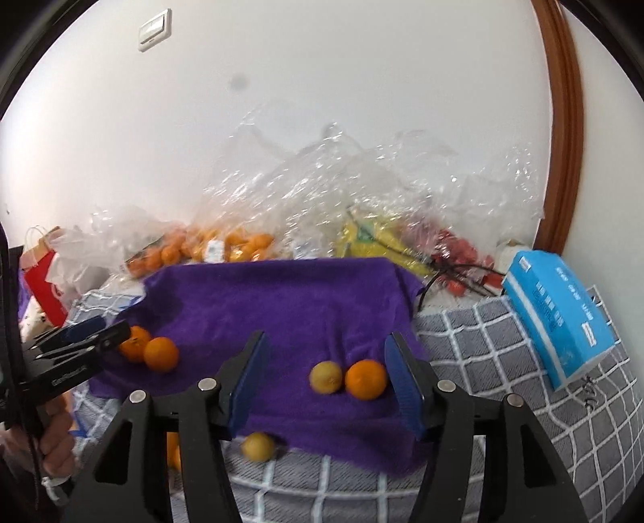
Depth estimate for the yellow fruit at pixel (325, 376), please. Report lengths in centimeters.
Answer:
~18.8 centimeters
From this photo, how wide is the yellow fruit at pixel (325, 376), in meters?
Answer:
~0.028 meters
